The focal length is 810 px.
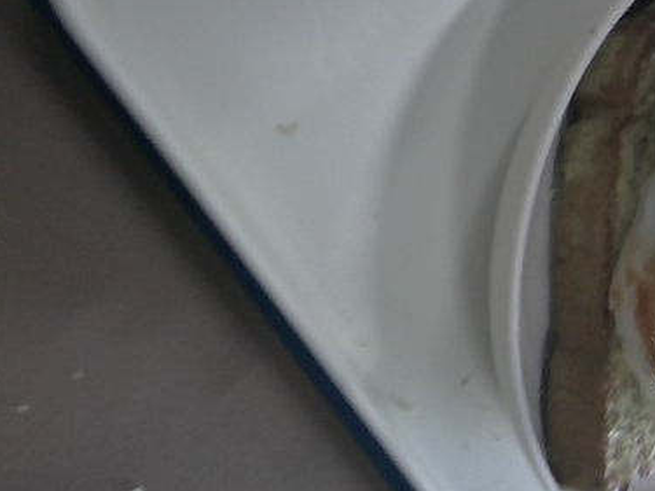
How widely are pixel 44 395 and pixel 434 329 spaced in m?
0.103

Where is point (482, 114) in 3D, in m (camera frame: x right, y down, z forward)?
(0.042, -0.036, 0.219)

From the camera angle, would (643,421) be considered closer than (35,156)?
No

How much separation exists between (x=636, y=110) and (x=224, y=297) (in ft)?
0.389

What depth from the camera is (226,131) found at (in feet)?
0.598

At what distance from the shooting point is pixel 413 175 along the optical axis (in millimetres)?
212

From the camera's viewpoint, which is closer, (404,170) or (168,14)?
(168,14)

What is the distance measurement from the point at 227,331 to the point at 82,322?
35mm

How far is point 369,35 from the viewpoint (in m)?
0.197

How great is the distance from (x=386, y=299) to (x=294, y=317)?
0.030 meters

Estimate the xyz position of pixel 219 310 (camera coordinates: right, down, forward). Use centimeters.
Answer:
(-2.6, 1.5, 19.4)

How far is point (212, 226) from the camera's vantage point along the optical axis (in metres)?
0.188

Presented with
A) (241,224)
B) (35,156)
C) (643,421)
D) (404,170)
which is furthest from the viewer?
(643,421)

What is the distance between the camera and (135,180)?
0.176 m

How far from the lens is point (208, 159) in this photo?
0.181m

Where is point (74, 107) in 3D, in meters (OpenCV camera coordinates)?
(-0.052, -0.029, 0.166)

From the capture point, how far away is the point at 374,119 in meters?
0.202

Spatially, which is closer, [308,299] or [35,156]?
[35,156]

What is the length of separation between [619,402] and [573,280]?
0.118 ft

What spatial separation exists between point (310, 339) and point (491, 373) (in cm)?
6.7

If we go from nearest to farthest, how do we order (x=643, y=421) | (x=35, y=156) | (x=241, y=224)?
(x=35, y=156)
(x=241, y=224)
(x=643, y=421)

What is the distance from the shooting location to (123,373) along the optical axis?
0.607ft

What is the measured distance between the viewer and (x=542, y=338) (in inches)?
9.53
